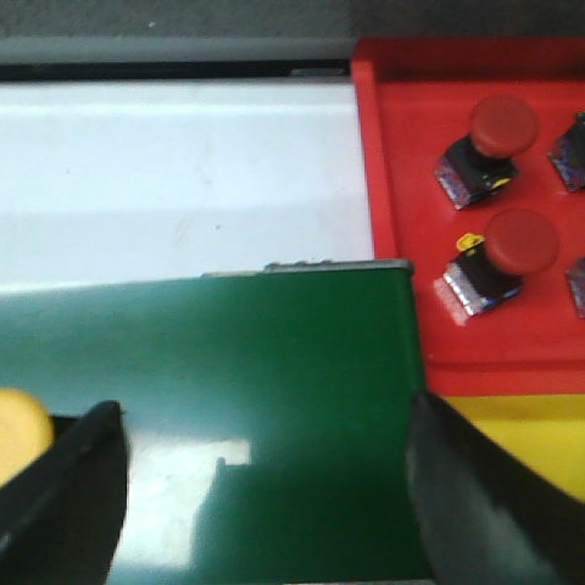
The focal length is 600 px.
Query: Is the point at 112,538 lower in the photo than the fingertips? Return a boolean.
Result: true
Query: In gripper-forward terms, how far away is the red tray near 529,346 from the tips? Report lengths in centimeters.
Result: approx. 23 cm
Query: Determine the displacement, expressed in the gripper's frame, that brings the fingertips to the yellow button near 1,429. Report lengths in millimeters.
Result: left 104 mm / down 66 mm / forward 100 mm
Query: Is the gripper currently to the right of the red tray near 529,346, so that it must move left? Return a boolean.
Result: false
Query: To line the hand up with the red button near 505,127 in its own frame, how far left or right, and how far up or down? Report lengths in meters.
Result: right 0.13 m / up 0.03 m
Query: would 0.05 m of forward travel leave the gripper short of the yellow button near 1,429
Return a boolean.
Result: true
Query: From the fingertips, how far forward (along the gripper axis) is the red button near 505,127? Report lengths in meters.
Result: approx. 0.25 m
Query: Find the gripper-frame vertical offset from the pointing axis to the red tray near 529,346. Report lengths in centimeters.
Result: down 10 cm
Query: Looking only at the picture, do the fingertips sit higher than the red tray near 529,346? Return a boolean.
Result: false
